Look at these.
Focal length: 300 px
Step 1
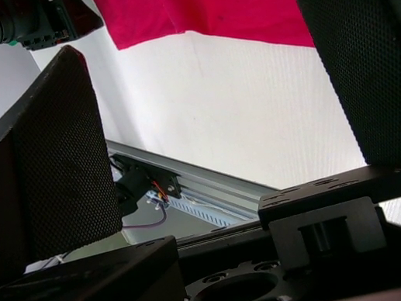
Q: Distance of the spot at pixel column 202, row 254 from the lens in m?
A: 0.092m
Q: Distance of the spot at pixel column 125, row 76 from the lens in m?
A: 0.495m
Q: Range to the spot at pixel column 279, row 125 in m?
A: 0.329m
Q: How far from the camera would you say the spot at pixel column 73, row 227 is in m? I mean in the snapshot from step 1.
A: 0.084m
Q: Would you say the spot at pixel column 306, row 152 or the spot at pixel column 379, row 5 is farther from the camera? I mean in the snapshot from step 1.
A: The spot at pixel column 306, row 152
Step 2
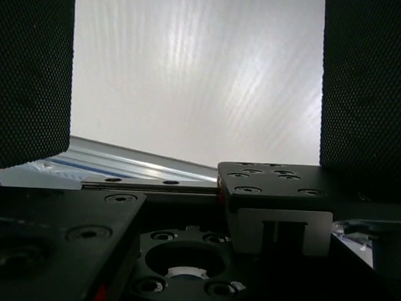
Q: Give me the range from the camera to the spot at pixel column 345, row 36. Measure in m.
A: 0.111m
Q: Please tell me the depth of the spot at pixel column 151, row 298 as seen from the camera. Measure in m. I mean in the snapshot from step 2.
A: 0.064m
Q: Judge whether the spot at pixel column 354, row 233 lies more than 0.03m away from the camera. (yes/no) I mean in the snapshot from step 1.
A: Yes
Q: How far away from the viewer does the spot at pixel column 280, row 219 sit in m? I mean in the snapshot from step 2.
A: 0.079m
